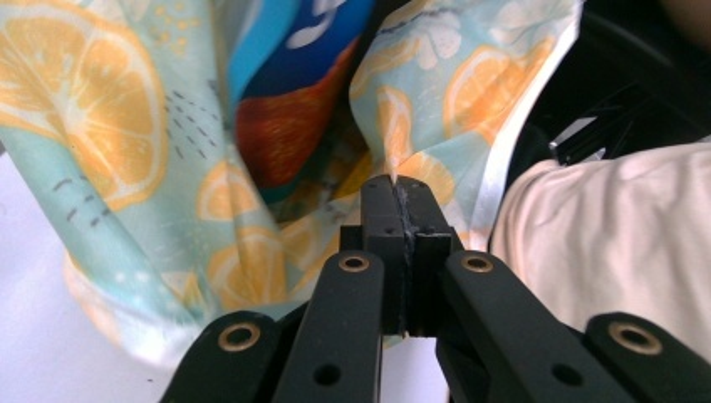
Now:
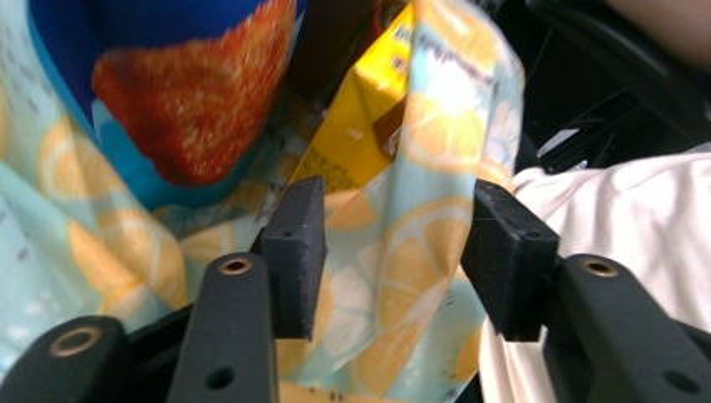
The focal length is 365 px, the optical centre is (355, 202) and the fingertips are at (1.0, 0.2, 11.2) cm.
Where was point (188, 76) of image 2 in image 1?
[289, 109]
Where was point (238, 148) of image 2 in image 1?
[306, 156]
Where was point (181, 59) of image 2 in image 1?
[290, 100]
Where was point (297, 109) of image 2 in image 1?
[342, 118]
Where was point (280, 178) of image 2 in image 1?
[331, 177]
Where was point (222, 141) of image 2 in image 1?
[297, 152]
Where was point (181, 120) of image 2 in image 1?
[275, 138]
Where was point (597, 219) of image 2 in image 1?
[605, 206]
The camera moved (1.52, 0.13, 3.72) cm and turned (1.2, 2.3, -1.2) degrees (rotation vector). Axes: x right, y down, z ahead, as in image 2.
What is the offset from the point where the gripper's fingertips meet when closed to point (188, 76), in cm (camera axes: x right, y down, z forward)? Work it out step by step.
In image 1: (289, 109)
Lens distortion: small
Without the rotation = (289, 109) rotated by (-1.2, -2.3, 1.2) degrees = (276, 115)
Disparity in x = 276 - 188 = 88 px
Pixels from centre = 276 - 355 = -79 px
Depth = (focal length * move right - pixels from centre * move ahead) / disparity = (365 * 1.52 - (-79) * 3.72) / 88 = (554.8 - (-293.88)) / 88 = 848.68 / 88 = 9.6 cm
Right of the camera = (x - centre x) * depth / focal length = (188 - 355) * 9.6 / 365 = -4.4 cm
Down from the camera = (y - centre y) * depth / focal length = (76 - 202) * 9.6 / 365 = -3.3 cm
Offset = (right, down, depth) - fingertips = (-4.4, -3.3, 9.6) - (1.0, 0.2, 11.2) = (-5.4, -3.5, -1.6) cm
Between the fingers? no
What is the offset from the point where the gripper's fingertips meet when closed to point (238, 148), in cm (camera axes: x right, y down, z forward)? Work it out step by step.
In image 1: (306, 156)
Lens distortion: small
Without the rotation = (306, 156) rotated by (-1.2, -2.3, 1.2) degrees = (292, 162)
Disparity in x = 292 - 238 = 54 px
Pixels from centre = 292 - 355 = -63 px
Depth = (focal length * move right - pixels from centre * move ahead) / disparity = (365 * 1.52 - (-63) * 3.72) / 54 = (554.8 - (-234.36)) / 54 = 789.16 / 54 = 14.6 cm
Right of the camera = (x - centre x) * depth / focal length = (238 - 355) * 14.6 / 365 = -4.7 cm
Down from the camera = (y - centre y) * depth / focal length = (148 - 202) * 14.6 / 365 = -2.2 cm
Offset = (right, down, depth) - fingertips = (-4.7, -2.2, 14.6) - (1.0, 0.2, 11.2) = (-5.7, -2.4, 3.4) cm
Between the fingers? no
